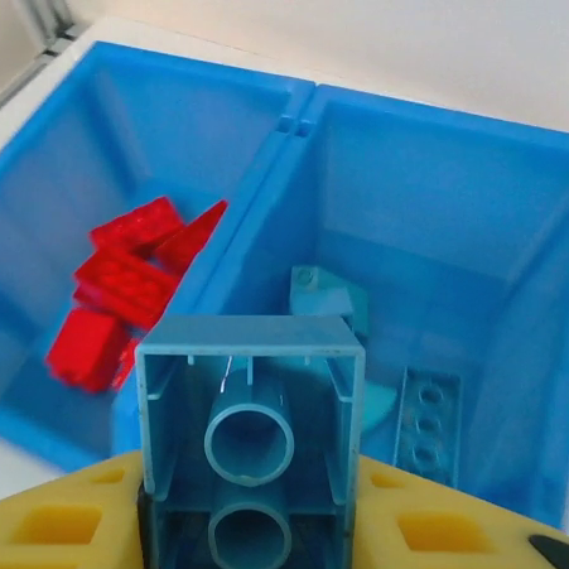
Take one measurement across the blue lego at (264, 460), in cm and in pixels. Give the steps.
Real size ≈ 3.1 cm
Edges: (144, 460), (356, 460)
Size in pixels = 356 - 144 = 212 px
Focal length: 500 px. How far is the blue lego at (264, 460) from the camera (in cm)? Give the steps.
Distance from the camera = focal length * real size / size in pixels = 500 * 3.1 / 212 = 7.3 cm
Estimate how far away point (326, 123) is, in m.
0.273
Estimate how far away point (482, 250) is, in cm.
30.3
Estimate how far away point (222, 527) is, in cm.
7.8
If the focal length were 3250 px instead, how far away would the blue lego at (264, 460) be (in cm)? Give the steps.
Distance from the camera = focal length * real size / size in pixels = 3250 * 3.1 / 212 = 47.5 cm
